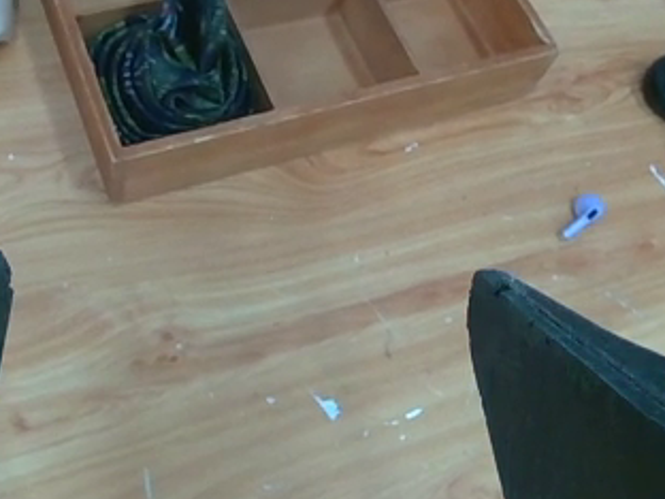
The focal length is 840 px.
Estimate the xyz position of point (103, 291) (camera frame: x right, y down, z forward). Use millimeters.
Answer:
(-113, 20, 405)

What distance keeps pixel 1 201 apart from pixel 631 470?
1.240 feet

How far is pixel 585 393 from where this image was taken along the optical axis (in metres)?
0.103

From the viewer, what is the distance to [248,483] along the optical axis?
1.270 ft

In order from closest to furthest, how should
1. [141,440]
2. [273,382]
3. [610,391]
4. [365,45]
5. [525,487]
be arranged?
[610,391] → [525,487] → [141,440] → [273,382] → [365,45]

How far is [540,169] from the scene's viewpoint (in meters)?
0.499

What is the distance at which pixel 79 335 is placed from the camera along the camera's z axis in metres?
0.394

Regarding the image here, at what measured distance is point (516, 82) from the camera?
49.0 cm

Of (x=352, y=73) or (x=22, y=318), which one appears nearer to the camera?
(x=22, y=318)

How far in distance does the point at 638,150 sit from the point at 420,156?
0.459ft

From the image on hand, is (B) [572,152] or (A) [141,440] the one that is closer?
(A) [141,440]

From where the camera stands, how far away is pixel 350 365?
1.384 ft

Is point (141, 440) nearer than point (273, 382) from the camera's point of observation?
Yes

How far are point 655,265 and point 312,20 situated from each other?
0.794ft

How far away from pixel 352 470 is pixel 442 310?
0.097 meters

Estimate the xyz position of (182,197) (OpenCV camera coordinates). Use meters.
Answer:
(-0.080, -0.028, 0.436)

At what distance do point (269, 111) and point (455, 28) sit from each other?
16.9 centimetres

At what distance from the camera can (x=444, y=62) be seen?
0.511m

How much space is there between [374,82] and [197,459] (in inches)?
9.37

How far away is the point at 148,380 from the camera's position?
394mm

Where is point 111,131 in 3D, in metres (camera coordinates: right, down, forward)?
(-0.105, -0.056, 0.386)

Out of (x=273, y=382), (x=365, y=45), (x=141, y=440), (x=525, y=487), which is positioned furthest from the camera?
(x=365, y=45)

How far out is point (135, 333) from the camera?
1.315 ft
